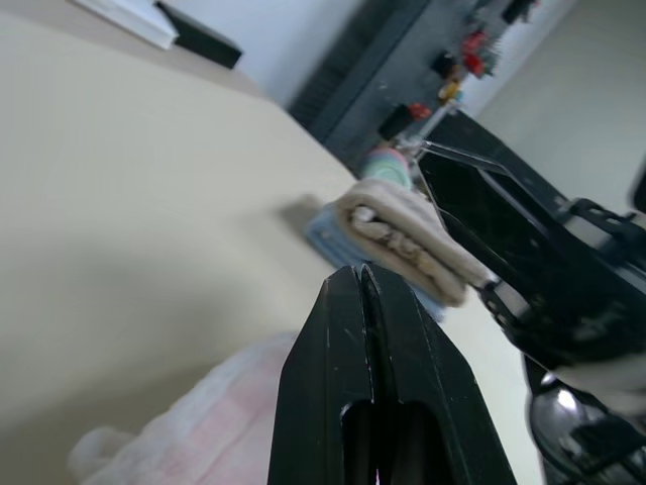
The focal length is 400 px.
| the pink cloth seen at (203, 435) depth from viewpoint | 12.9 cm. |
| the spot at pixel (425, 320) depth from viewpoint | 7.4 cm. |
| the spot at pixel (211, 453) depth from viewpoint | 12.7 cm. |
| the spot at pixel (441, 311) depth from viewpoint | 37.7 cm. |
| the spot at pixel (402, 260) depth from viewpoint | 37.2 cm. |
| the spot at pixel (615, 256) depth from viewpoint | 14.0 cm. |
